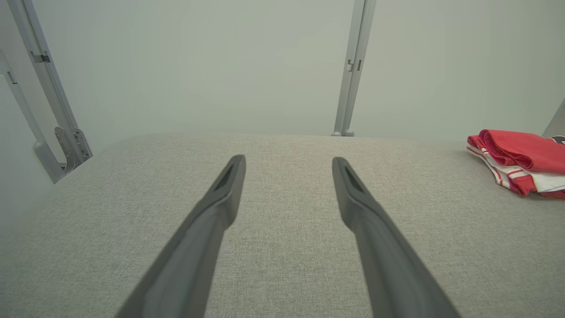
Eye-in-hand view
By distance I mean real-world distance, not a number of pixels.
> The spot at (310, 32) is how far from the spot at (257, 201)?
about 0.571m
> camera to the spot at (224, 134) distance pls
about 0.470m
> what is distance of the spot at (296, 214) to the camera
about 0.270m
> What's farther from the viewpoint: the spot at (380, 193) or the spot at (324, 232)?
the spot at (380, 193)
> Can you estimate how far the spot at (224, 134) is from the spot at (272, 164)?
about 0.160m
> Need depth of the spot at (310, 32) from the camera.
about 0.647m
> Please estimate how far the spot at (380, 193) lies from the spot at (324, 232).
about 0.114m
